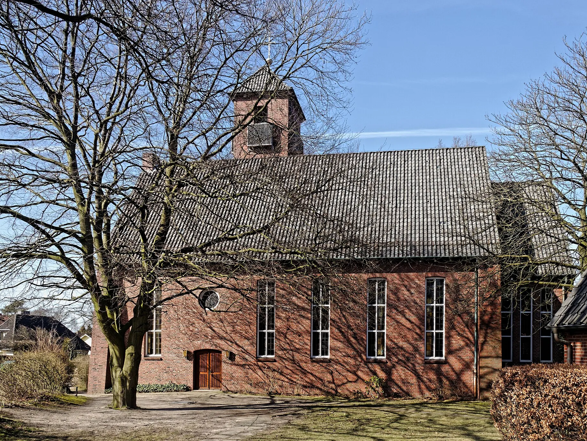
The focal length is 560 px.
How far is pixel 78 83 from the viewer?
13.9 m

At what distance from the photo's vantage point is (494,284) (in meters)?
20.3

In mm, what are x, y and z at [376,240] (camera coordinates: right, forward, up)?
(3146, 20966, -734)

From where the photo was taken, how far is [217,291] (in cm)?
2345

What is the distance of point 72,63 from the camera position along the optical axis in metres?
14.1

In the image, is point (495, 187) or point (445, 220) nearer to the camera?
point (495, 187)

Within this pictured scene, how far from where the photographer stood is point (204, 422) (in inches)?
641

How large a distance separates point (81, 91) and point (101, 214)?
3394 millimetres

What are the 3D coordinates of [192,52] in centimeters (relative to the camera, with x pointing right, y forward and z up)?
(-203, 1133, 339)

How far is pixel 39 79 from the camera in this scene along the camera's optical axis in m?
14.3

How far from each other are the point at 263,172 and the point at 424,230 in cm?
881

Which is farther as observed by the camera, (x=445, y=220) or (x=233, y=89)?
(x=445, y=220)

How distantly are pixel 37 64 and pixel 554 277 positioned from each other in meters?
18.3

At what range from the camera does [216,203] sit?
23.5 m

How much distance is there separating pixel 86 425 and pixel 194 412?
370 cm

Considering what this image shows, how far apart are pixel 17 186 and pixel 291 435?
8.86 m

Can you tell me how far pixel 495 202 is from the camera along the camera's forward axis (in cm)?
1770

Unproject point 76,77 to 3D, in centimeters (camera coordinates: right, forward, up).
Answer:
(-526, 1367, 346)

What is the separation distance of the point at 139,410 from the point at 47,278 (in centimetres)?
603

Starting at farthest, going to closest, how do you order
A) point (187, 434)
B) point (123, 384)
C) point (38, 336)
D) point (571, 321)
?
point (38, 336), point (123, 384), point (187, 434), point (571, 321)

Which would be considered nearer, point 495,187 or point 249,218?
point 495,187

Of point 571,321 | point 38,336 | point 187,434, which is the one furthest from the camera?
point 38,336

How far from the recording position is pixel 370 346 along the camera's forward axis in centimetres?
2198
